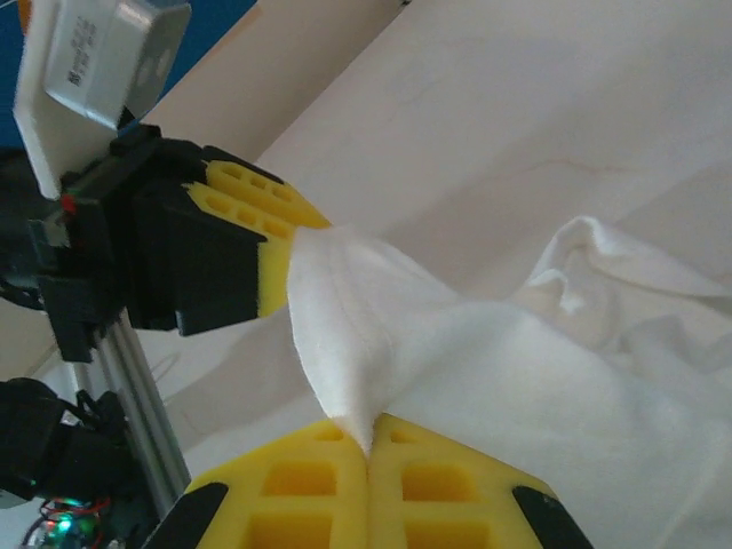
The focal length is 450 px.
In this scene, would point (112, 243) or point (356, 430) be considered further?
point (112, 243)

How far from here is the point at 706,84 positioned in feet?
1.116

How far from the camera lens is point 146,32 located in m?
0.134

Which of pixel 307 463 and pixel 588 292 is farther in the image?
pixel 588 292

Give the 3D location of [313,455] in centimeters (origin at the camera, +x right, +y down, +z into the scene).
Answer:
(-0.8, 2.9, 7.2)

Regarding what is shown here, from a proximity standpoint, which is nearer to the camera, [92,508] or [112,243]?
[112,243]

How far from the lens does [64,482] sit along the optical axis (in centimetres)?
38.2

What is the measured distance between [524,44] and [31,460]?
0.601m

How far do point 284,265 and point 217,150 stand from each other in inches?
2.95

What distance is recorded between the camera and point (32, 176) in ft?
0.556

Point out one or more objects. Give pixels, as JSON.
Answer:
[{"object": "white t-shirt", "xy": [480, 378]}]

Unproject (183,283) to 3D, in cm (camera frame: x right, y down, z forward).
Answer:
(-6.9, 0.3, 17.1)

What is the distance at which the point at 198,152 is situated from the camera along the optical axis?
0.643 ft

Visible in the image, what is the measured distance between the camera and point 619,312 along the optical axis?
0.793ft

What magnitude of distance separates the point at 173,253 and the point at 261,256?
0.032 meters

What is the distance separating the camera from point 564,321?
247mm

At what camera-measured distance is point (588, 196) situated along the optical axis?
0.340m

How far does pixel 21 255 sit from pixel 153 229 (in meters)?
0.054
